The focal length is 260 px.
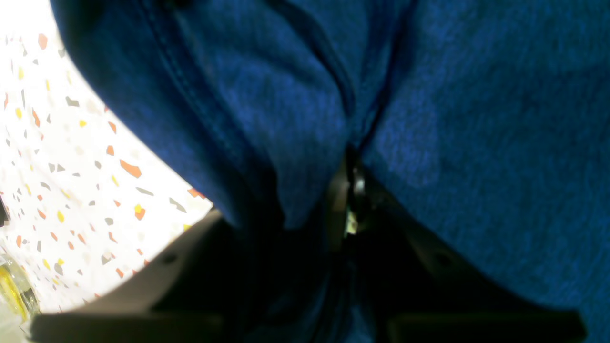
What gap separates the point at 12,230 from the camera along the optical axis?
0.332 metres
